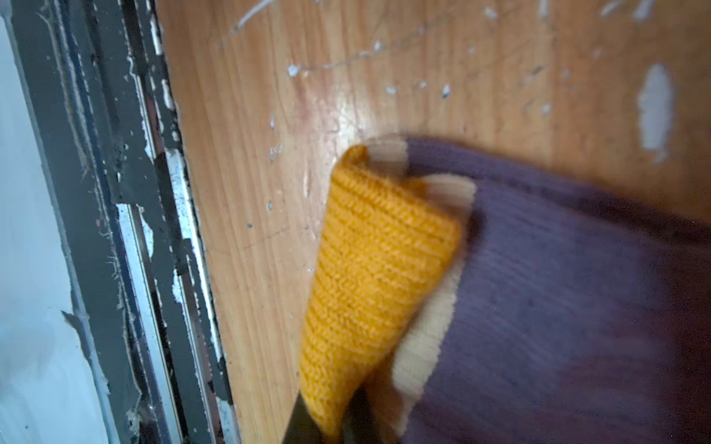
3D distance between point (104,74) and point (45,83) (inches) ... 2.0
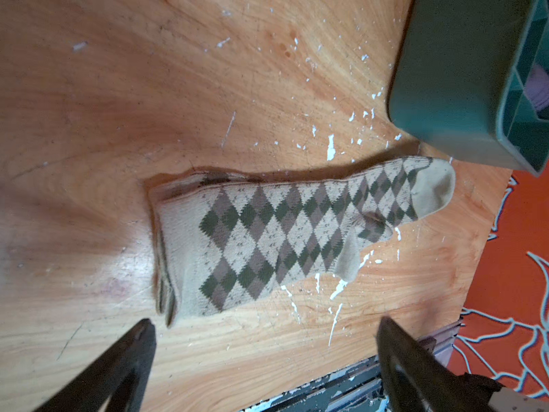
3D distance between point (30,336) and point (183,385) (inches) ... 4.0
